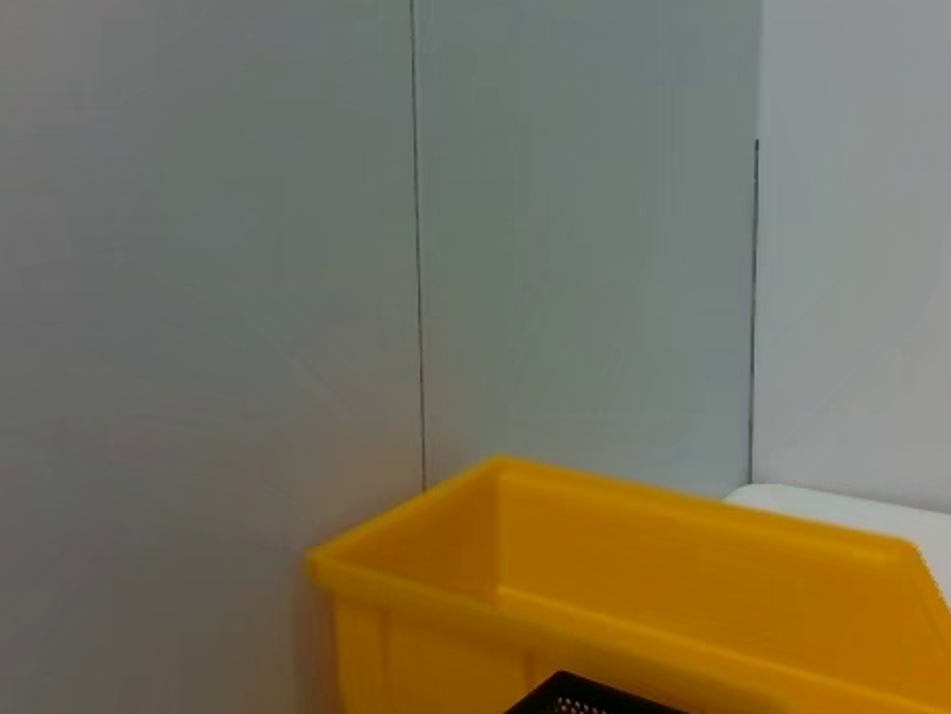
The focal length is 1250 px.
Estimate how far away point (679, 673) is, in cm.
38.3
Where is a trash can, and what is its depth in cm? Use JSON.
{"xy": [644, 581], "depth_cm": 53.1}
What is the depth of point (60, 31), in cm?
37.5
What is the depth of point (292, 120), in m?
0.462
